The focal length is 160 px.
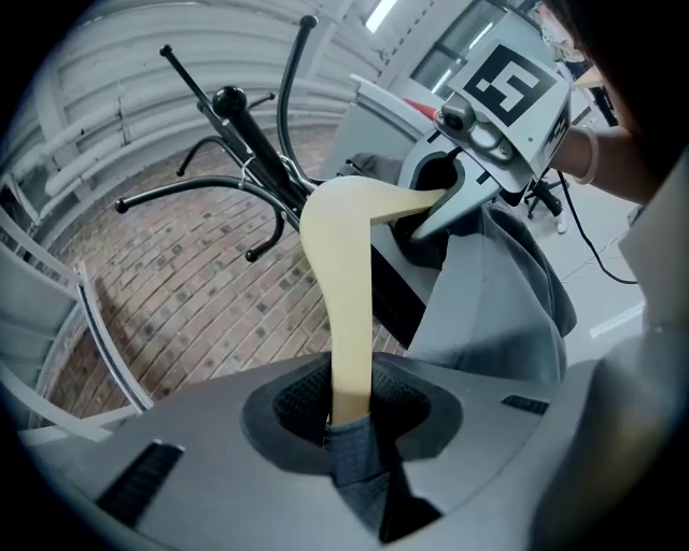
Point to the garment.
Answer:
(356, 458)

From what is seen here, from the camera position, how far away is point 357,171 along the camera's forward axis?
20.8 cm

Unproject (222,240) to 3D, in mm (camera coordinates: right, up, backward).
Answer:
(-501, 136, -557)

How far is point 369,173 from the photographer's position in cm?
20.9

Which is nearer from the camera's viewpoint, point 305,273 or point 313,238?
point 313,238

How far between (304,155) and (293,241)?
0.827m

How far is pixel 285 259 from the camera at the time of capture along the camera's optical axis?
0.653 meters

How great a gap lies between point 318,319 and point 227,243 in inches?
18.67

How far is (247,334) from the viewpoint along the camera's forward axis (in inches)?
18.72

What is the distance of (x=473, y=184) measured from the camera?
0.110 m

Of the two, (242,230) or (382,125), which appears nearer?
(382,125)

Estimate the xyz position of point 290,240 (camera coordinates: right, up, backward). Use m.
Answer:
(-0.254, 0.152, -0.701)

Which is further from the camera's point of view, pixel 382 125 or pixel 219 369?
pixel 219 369

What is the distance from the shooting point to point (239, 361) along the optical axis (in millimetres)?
430

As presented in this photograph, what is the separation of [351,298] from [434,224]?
0.109 metres

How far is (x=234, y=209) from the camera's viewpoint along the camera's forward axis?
633mm

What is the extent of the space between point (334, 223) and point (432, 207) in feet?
0.321

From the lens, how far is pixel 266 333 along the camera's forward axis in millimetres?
506
